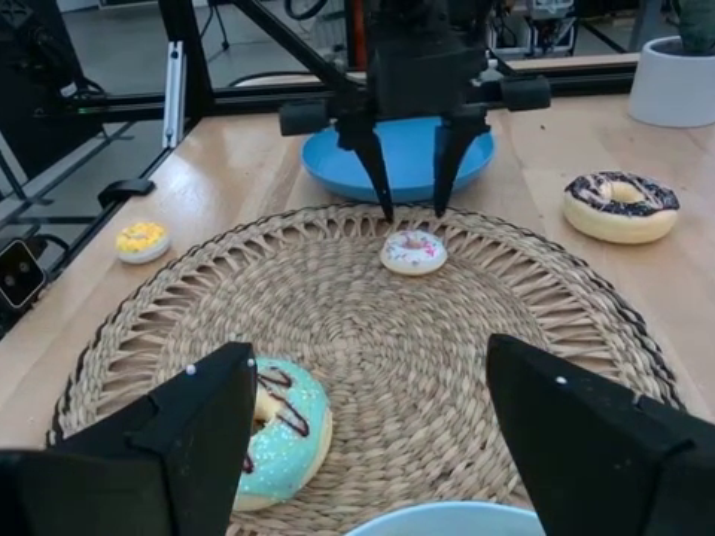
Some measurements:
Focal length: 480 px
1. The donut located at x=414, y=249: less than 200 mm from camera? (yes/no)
No
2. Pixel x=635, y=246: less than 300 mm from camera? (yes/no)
No
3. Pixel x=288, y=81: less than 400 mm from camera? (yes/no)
No
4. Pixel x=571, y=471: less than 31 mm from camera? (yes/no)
No
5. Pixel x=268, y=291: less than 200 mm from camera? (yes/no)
No
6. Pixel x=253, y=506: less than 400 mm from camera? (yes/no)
Yes
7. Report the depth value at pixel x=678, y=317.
Approximately 320 mm
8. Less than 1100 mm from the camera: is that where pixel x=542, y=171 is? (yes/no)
Yes
